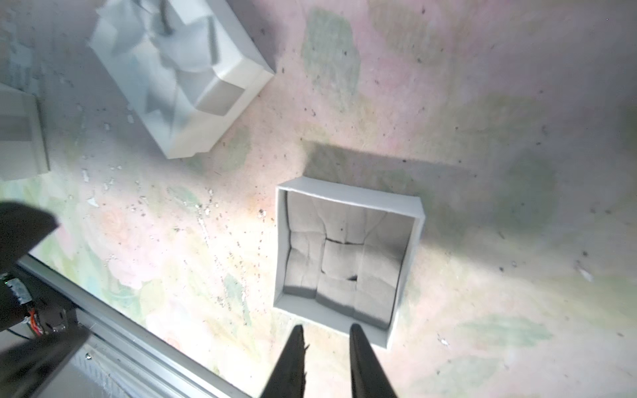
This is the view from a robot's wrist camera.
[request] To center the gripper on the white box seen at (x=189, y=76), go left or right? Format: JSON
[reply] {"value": "left"}
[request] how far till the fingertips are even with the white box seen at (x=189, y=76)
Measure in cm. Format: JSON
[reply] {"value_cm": 5.7}
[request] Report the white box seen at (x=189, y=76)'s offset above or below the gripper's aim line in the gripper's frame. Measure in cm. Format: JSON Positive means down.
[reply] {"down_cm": -9.2}
